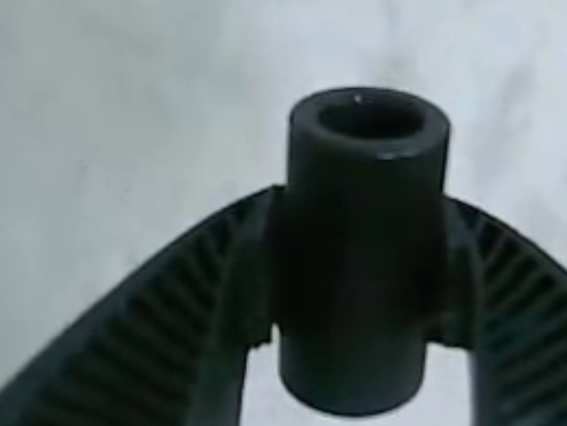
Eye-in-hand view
Q: How much is the width of the short black sleeve tube at [365, 271] (millimeters)? Number only.
A: 22
Q: What length does the short black sleeve tube at [365, 271] have (millimeters)? Number only.
A: 42
